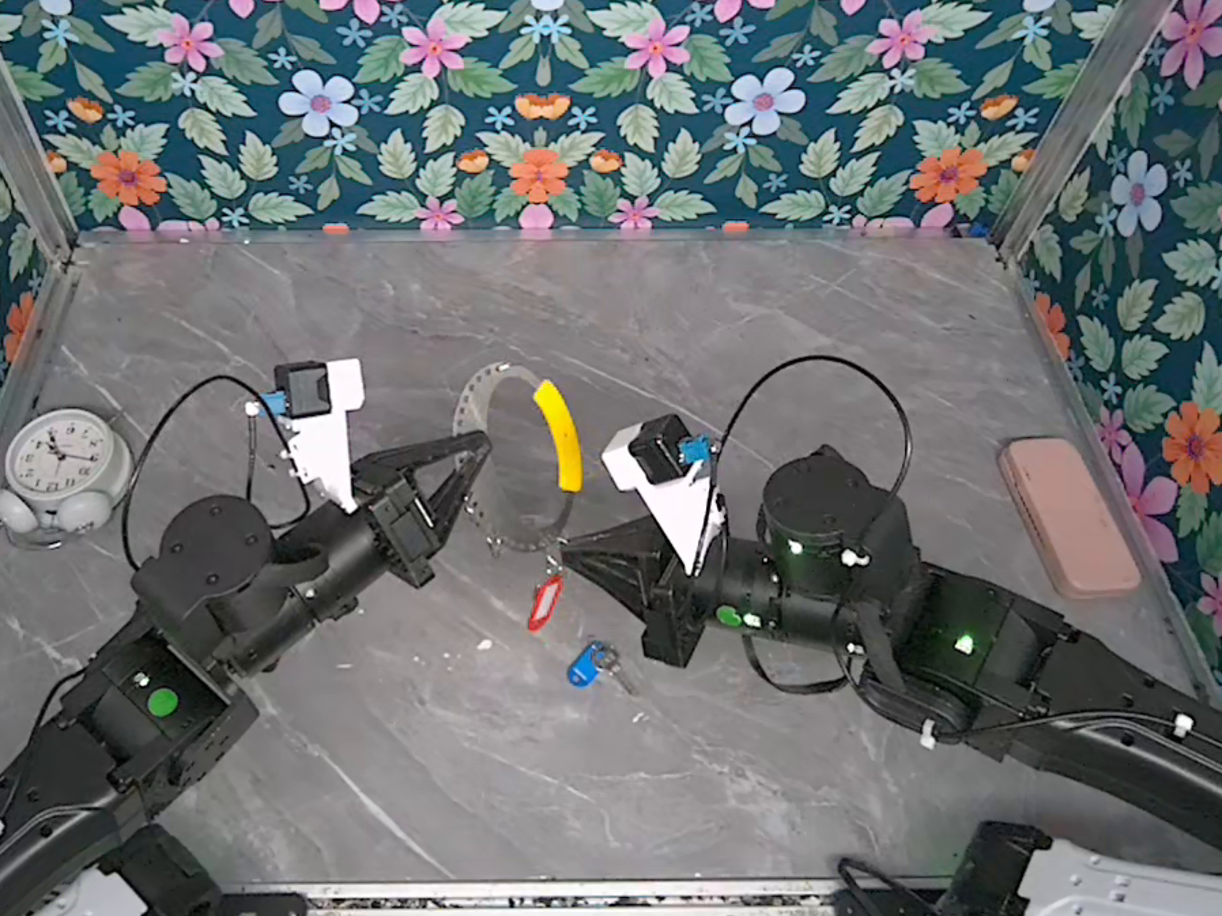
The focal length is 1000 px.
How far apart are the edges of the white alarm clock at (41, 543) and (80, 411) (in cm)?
13.4
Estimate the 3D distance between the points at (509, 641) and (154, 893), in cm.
36.4
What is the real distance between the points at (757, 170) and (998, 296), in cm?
32.1
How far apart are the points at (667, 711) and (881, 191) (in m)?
0.697
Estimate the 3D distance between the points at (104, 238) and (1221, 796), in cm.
120.4
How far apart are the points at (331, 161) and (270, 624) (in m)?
0.721
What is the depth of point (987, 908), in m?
0.646
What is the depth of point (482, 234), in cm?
125.6
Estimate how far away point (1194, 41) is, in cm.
96.2
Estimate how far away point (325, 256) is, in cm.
121.8
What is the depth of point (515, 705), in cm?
87.6
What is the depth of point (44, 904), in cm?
60.7
